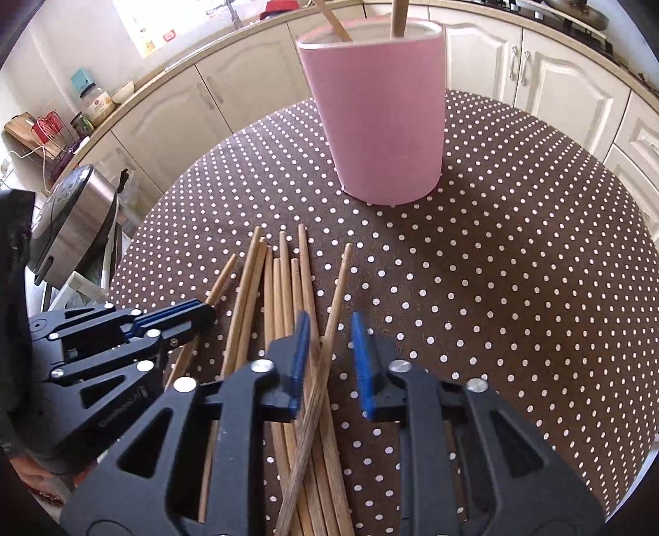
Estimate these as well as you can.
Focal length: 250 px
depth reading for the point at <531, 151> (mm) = 161
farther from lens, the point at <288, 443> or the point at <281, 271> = point at <281, 271>
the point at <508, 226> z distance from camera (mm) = 138
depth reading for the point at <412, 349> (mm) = 120
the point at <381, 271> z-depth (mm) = 146
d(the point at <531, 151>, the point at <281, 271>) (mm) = 234
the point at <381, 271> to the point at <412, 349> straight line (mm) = 49
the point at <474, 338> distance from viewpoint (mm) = 114
